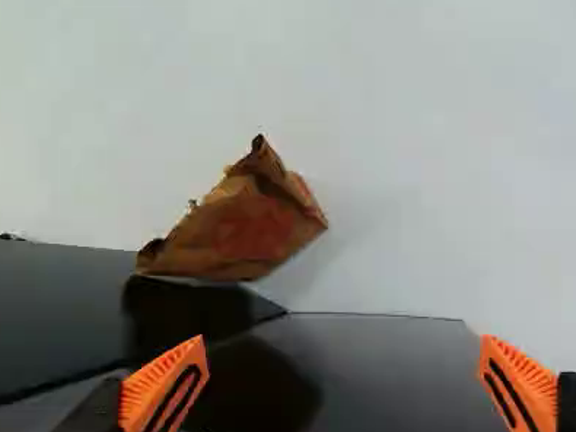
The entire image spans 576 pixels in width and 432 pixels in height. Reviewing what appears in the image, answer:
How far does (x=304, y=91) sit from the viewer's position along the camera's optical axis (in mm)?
1094

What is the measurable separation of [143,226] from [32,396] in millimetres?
932

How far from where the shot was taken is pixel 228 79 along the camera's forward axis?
3.898 feet

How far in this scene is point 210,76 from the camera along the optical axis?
1212mm

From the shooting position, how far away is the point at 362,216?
3.168ft

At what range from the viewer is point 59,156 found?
1.375 m

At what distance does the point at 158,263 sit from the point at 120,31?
37.88 inches

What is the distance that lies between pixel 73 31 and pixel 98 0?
0.138 m

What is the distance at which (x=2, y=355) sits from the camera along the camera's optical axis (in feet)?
1.181

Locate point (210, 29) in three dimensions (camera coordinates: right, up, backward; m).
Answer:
(-0.232, 0.575, -1.240)

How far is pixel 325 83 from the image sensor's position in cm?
107.3

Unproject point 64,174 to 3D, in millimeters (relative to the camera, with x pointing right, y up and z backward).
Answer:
(-752, 131, -1354)

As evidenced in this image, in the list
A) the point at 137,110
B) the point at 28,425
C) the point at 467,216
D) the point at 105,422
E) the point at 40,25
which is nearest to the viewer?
the point at 105,422

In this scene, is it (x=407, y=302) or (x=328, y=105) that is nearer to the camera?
(x=407, y=302)

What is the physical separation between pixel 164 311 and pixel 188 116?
76.5cm

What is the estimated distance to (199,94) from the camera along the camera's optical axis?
1.216 metres

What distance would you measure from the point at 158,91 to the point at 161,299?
828 mm

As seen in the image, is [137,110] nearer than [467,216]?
No

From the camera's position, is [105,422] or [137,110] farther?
[137,110]

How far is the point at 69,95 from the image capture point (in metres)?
1.401

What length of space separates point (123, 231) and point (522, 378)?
4.188 feet

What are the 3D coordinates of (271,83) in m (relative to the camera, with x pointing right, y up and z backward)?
(-0.040, 0.389, -1.134)

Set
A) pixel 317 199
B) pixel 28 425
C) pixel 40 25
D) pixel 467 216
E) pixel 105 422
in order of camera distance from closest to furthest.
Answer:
pixel 105 422 → pixel 28 425 → pixel 467 216 → pixel 317 199 → pixel 40 25
